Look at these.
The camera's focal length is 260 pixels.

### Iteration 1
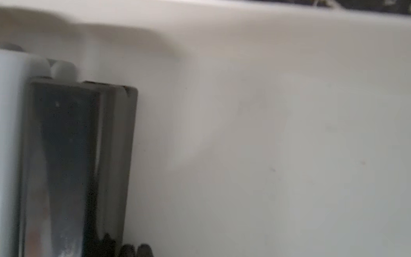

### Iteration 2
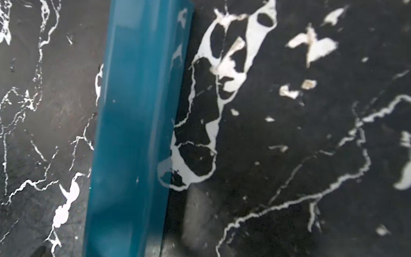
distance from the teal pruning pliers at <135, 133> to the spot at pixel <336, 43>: 0.082 meters.
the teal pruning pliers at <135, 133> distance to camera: 0.090 meters.
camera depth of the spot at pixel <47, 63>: 0.133 meters.
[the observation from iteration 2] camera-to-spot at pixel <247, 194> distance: 0.120 meters.

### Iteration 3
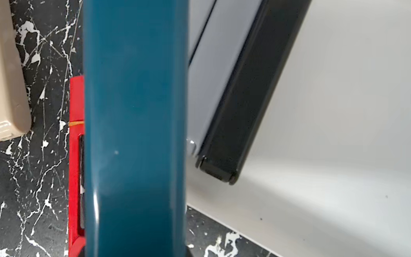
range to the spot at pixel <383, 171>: 0.210 meters.
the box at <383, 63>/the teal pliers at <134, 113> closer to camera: The teal pliers.
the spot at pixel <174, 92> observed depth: 0.061 meters.

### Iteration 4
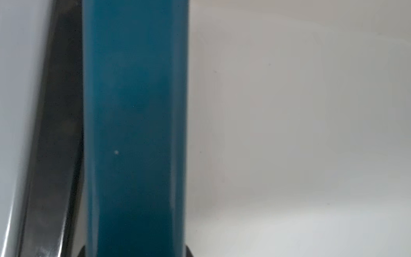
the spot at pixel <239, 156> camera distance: 0.141 meters.
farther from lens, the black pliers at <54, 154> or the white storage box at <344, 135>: The white storage box.
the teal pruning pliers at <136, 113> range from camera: 0.058 meters.
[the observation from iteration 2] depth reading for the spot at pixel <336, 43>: 0.112 meters.
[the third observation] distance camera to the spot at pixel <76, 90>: 0.190 meters.

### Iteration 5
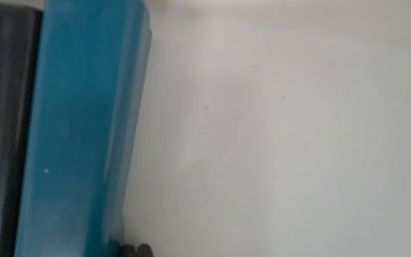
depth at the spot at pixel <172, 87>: 0.095 meters.
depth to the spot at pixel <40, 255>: 0.063 meters.
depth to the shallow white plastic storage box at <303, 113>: 0.098 meters.
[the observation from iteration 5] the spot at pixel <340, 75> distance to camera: 0.097 meters.
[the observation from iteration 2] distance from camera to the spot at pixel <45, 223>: 0.137 meters.
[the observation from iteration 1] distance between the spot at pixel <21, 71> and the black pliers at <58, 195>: 0.033 meters.
